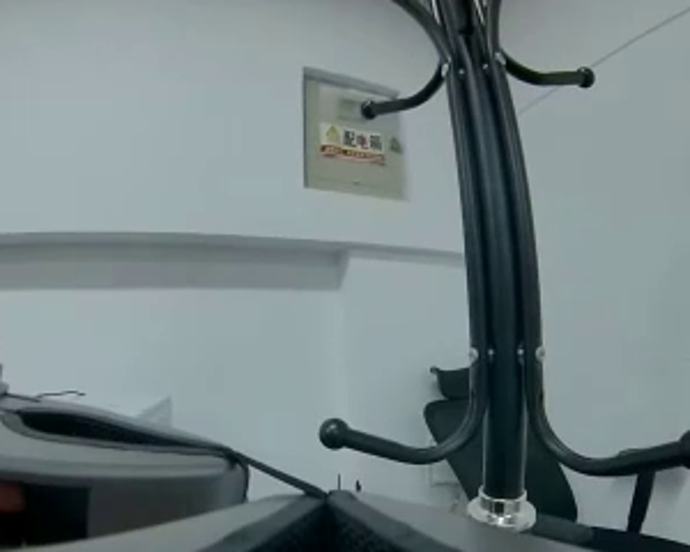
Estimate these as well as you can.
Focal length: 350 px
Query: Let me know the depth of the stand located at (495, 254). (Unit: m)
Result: Around 0.245 m
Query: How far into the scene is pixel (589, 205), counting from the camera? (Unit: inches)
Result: Around 45.5 in
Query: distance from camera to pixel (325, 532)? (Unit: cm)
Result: Around 8.9 cm
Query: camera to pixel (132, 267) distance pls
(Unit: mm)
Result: Around 1085 mm
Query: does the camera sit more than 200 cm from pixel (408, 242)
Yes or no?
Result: No
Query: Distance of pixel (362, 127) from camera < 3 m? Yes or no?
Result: Yes
